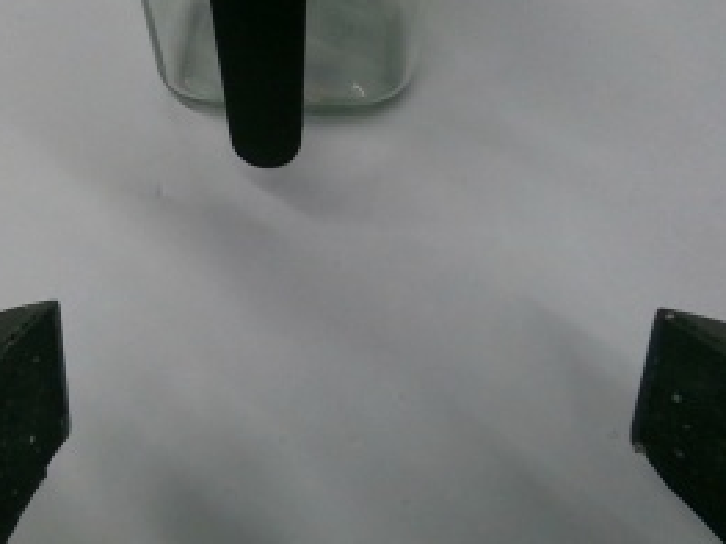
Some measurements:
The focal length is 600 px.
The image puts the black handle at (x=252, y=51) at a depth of 11.1 centimetres.
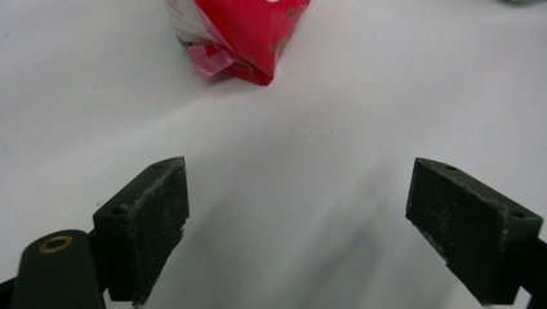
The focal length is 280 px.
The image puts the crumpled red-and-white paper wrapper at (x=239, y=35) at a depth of 11.0 centimetres.
